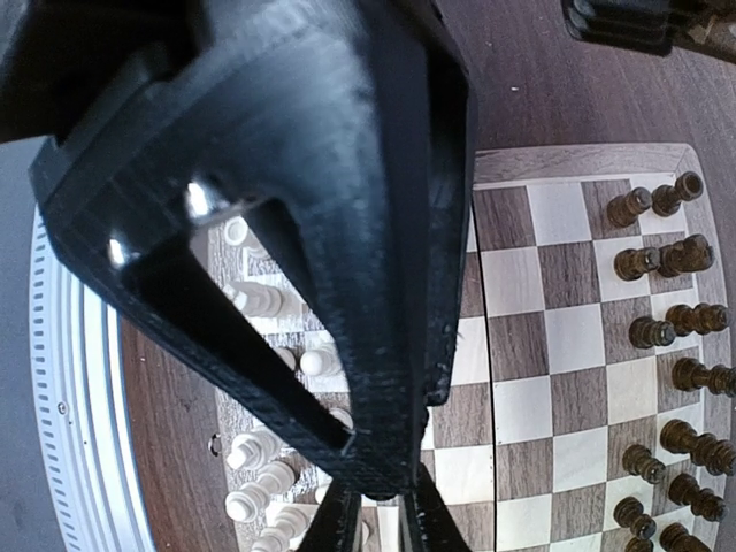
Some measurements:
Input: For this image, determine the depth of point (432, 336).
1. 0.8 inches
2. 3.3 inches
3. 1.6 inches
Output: 2.
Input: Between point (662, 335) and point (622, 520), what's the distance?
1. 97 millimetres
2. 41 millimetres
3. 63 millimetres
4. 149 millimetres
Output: 1.
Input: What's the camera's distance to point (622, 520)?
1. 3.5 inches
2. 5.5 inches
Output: 2.
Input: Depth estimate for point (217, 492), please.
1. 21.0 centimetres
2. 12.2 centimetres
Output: 1.
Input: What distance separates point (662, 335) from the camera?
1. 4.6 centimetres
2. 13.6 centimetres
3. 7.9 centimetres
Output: 2.
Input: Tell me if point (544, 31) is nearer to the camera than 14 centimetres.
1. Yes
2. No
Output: 2.
